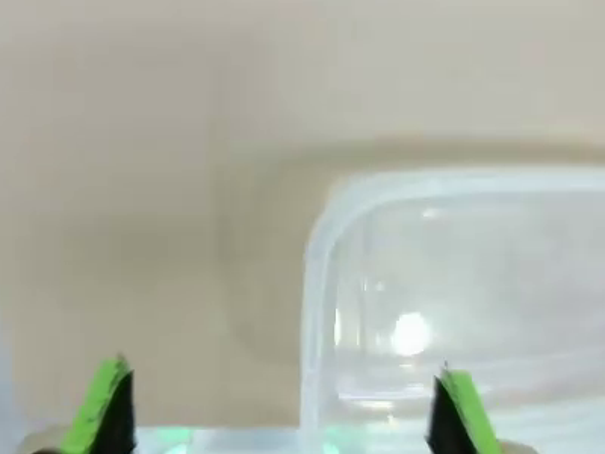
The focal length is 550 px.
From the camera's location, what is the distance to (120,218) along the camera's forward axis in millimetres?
320

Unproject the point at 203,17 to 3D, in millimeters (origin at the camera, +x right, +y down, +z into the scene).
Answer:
(-54, -118, 290)

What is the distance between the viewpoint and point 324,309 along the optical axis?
35.1 cm

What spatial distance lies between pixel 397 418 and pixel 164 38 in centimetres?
30.3

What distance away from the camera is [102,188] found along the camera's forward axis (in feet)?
1.029

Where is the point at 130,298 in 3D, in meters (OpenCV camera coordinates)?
(-0.109, 0.046, 0.337)

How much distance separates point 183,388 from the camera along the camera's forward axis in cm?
36.1

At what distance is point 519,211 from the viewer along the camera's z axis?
1.123 ft

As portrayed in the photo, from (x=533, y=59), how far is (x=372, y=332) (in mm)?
205

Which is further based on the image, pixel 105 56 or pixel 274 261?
pixel 274 261

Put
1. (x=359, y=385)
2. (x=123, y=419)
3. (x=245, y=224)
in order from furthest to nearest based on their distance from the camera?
(x=359, y=385), (x=245, y=224), (x=123, y=419)

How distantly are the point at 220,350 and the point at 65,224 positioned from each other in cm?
13.0

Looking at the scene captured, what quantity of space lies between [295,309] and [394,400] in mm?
105

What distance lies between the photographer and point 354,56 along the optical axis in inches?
12.00

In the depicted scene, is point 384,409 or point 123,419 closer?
point 123,419

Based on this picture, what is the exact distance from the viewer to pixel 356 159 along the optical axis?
12.72 inches

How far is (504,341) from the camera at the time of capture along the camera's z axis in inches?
14.68

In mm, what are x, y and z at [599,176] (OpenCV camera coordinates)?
(206, -36, 340)

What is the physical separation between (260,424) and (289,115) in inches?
8.55

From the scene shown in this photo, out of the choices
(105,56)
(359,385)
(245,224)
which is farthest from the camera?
(359,385)

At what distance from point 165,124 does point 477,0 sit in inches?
7.87

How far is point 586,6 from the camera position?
0.305 m

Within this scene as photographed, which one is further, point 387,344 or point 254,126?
point 387,344
